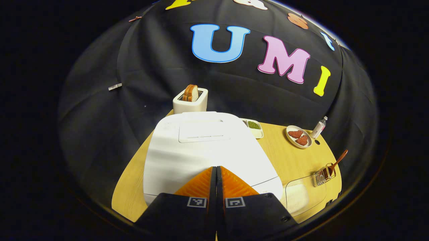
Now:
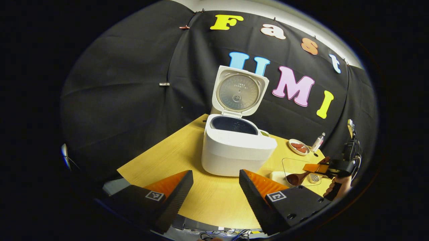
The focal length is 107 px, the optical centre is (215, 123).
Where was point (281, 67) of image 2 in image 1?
[266, 37]
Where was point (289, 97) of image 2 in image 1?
[281, 73]
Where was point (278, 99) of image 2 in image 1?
[266, 76]
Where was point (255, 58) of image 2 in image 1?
[228, 28]
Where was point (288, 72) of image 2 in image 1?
[276, 43]
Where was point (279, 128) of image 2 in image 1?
[270, 112]
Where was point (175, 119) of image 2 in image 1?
[141, 122]
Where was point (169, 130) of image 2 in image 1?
[141, 136]
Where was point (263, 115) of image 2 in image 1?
[249, 98]
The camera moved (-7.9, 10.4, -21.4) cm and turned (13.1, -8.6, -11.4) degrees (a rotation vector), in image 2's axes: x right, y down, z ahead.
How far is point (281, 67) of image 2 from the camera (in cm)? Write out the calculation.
Match in image 1: (266, 37)
Lens distortion: too large to triangulate
Depth by eye ≈ 62.5 cm
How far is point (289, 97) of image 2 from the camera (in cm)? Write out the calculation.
Match in image 1: (281, 73)
Lens distortion: too large to triangulate
Depth by eye ≈ 69.3 cm
